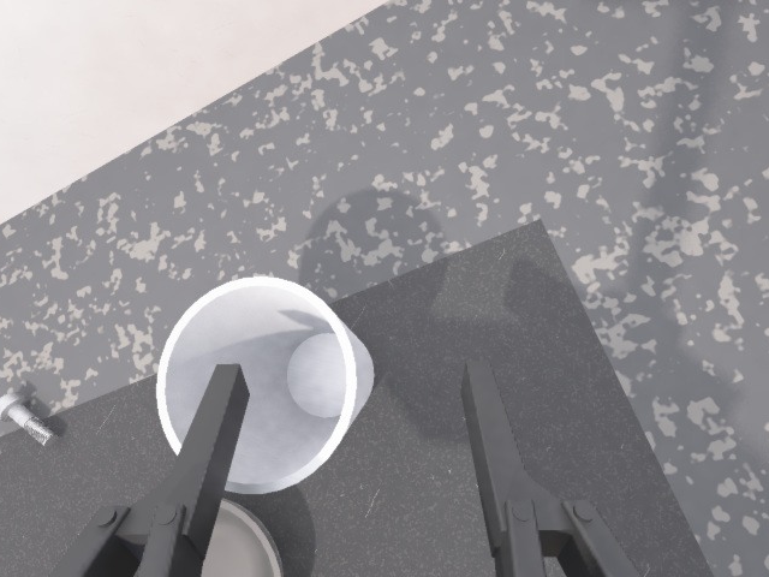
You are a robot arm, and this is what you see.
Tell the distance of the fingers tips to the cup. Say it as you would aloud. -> Three inches
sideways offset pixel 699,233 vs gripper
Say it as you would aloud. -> Six inches right
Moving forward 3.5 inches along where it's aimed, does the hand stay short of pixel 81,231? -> Yes
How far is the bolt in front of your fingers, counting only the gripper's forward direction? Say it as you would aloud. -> Two inches
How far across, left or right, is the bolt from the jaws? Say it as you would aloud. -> Seven inches left
